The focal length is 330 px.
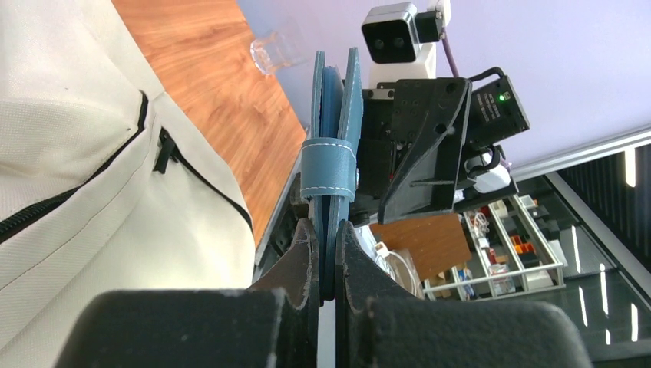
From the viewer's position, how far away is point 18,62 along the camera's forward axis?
0.150m

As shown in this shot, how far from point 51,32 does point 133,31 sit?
0.197 metres

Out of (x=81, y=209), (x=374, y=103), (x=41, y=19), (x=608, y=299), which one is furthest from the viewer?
(x=608, y=299)

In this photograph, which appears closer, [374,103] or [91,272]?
[91,272]

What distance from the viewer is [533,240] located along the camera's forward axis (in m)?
3.941

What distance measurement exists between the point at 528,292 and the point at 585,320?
54.9 centimetres

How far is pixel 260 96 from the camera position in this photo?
59.1 centimetres

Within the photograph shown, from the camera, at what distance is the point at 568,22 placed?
2.037 feet

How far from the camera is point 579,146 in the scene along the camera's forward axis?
75.6 centimetres

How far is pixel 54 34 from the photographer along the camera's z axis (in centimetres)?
18.2

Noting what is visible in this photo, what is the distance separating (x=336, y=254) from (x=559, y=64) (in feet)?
2.540

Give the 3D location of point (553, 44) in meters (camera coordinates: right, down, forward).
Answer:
(0.435, -0.282, 0.644)

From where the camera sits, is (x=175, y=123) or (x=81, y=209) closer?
(x=81, y=209)

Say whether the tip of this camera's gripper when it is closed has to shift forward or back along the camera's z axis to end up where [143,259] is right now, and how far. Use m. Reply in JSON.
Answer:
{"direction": "forward", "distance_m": 0.052}

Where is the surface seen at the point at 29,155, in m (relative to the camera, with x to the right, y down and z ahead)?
(-0.136, -0.015, 0.147)

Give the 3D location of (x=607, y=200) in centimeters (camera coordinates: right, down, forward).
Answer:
(307.4, 14.5, 365.1)

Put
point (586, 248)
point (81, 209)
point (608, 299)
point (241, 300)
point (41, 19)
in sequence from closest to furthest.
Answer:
point (241, 300) < point (81, 209) < point (41, 19) < point (608, 299) < point (586, 248)

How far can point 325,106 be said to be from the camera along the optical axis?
134mm

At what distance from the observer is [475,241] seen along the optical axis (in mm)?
4215

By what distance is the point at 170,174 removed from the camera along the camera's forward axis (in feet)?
0.928

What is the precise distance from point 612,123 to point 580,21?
25.1 centimetres

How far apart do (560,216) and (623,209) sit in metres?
0.639

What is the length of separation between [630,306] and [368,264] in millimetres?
4526

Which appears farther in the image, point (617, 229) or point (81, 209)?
point (617, 229)

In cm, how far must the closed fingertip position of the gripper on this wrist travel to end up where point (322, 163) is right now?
3.8

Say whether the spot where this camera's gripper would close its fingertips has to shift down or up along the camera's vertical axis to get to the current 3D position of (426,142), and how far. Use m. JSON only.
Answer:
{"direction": "up", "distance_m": 0.048}

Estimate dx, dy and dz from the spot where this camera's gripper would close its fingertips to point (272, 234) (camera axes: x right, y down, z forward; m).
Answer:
(-0.084, 0.051, 0.329)
